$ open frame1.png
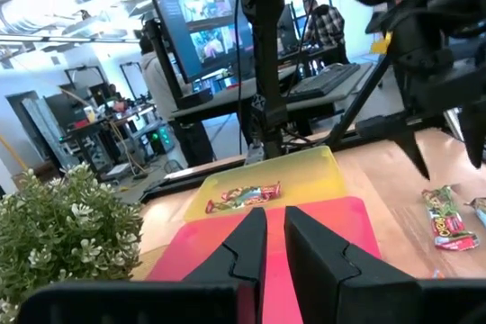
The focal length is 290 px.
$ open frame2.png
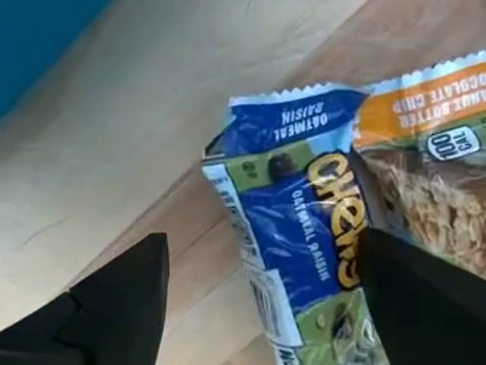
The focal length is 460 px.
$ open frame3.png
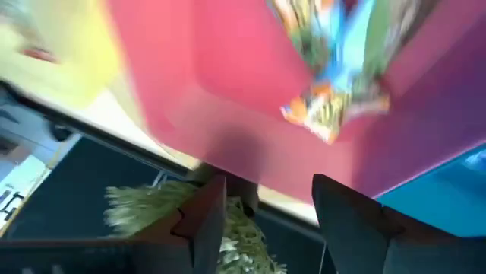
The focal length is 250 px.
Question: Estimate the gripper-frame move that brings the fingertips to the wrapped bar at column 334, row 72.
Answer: right 4.0 cm, up 4.4 cm, forward 4.7 cm

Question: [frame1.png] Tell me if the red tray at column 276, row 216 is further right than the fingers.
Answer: yep

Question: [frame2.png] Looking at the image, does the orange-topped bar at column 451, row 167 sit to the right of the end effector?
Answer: yep

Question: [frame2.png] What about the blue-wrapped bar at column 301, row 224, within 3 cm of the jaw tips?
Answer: yep

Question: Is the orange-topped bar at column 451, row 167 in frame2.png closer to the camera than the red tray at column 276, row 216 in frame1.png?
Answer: yep

